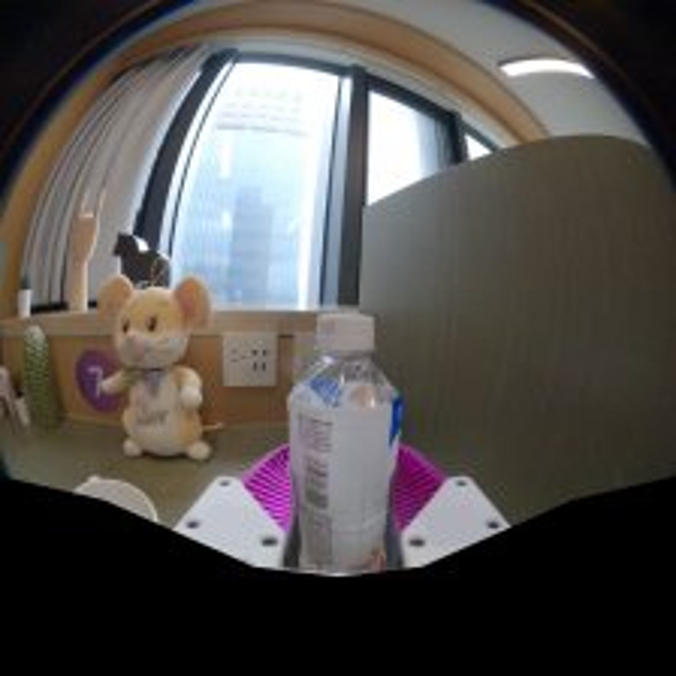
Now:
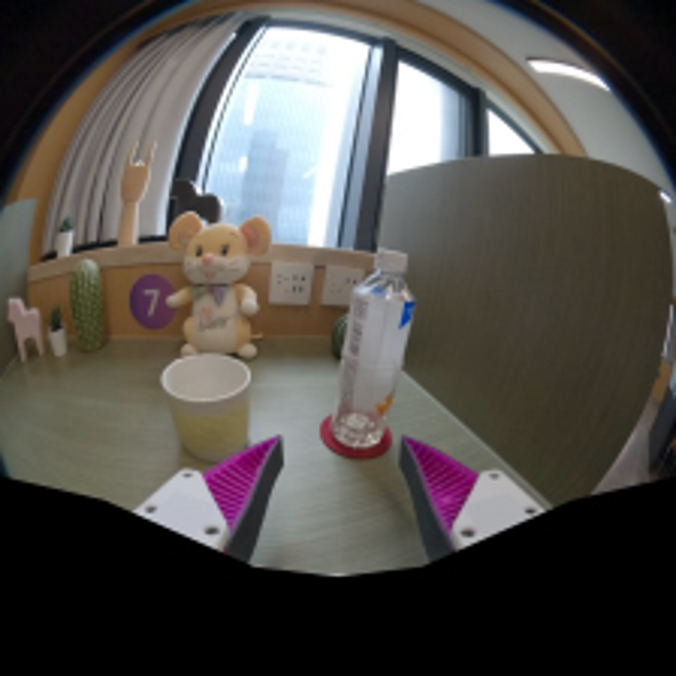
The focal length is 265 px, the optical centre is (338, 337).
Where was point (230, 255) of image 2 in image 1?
[159, 330]
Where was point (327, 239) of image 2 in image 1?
[309, 297]
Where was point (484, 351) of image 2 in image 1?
[520, 446]
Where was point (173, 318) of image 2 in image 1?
[119, 402]
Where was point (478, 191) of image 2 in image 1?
[490, 205]
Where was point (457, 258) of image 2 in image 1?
[470, 309]
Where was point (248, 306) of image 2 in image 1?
[189, 396]
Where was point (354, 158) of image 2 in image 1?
[330, 203]
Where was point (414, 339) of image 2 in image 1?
[416, 426]
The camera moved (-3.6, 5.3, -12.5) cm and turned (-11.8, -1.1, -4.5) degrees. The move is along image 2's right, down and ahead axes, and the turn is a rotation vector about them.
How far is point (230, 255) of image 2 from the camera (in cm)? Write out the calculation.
Same point in image 1: (159, 330)
Lens distortion: too large to triangulate
Depth by eye ≈ 39.3 cm
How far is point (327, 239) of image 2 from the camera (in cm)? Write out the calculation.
Same point in image 1: (309, 297)
Lens distortion: small
Without the rotation = (309, 297) rotated by (11.8, 1.1, 4.5) degrees = (318, 237)
Disparity in x = 318 - 327 = -9 px, too small to triangulate
Depth by eye ≈ 120.5 cm
